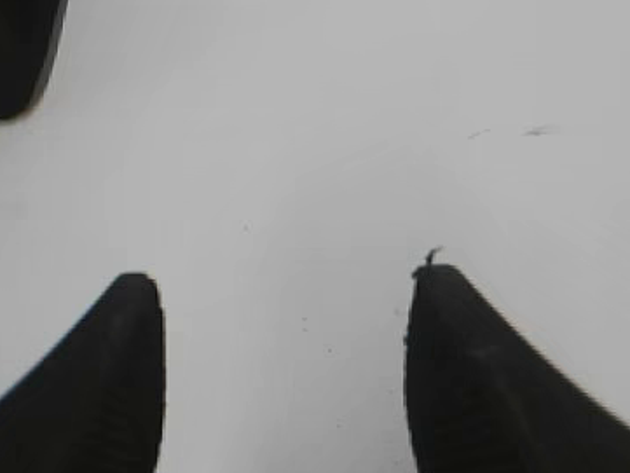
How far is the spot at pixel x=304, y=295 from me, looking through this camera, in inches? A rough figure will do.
14
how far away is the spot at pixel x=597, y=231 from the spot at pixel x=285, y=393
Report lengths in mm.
154
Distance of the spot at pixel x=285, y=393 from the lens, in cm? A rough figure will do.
34
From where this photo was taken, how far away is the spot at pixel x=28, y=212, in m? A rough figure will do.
0.37
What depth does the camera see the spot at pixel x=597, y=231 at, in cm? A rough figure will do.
38
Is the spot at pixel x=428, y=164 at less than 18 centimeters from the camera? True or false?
False.
